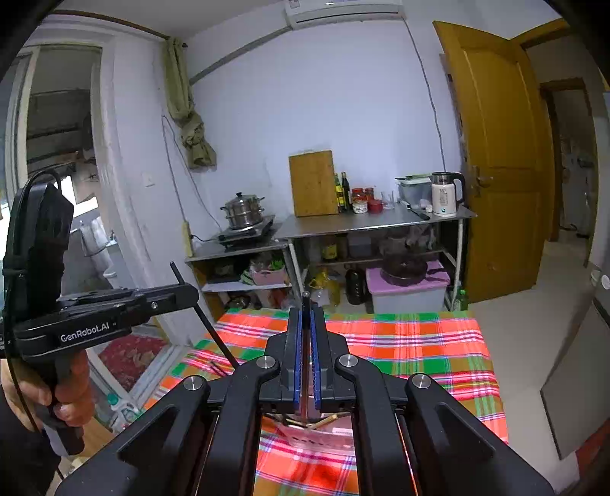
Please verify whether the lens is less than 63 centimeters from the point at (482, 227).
nope
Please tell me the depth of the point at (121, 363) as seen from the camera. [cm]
142.6 centimeters
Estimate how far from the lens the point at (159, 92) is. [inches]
43.2 inches
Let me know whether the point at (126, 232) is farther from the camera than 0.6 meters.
yep
